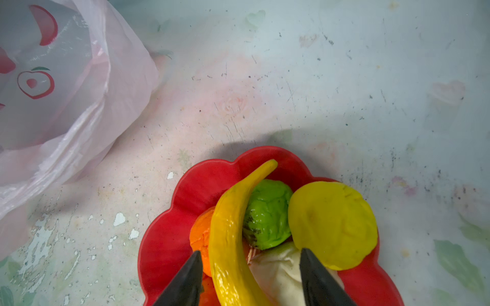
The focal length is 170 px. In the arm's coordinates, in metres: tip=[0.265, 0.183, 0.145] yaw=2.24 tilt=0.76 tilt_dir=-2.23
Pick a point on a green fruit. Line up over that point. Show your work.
Green fruit: at (268, 214)
Where the gripper would land: (264, 238)
Error right in the picture ≈ 0.006 m
Error up in the picture ≈ 0.020 m
Picture right, in the arm's axes = (cos(yaw), sin(yaw)) = (cos(2.24), sin(2.24)) = (-0.620, 0.784)
Picture up, in the arm's axes = (-sin(yaw), cos(yaw)) = (-0.784, -0.620)
Move = error right × picture right + error up × picture up = 0.006 × (-0.620, 0.784) + 0.020 × (-0.784, -0.620) = (-0.019, -0.008) m
Target = tip + move = (0.265, 0.183) + (-0.019, -0.008) = (0.246, 0.175) m
Length of the move = √((-0.019)² + (-0.008)²) = 0.021 m
Already lined up (within 0.02 m)? 0.021 ≥ 0.02, so no
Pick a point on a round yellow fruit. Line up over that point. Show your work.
Round yellow fruit: at (331, 222)
Where the gripper would land: (264, 238)
Error right in the picture ≈ 0.052 m
Error up in the picture ≈ 0.015 m
Picture right, in the arm's axes = (cos(yaw), sin(yaw)) = (cos(2.24), sin(2.24)) = (-0.620, 0.784)
Picture up, in the arm's axes = (-sin(yaw), cos(yaw)) = (-0.784, -0.620)
Move = error right × picture right + error up × picture up = 0.052 × (-0.620, 0.784) + 0.015 × (-0.784, -0.620) = (-0.044, 0.031) m
Target = tip + move = (0.265, 0.183) + (-0.044, 0.031) = (0.221, 0.214) m
Length of the move = √((-0.044)² + 0.031²) = 0.054 m
Already lined up (within 0.02 m)? 0.054 ≥ 0.02, so no
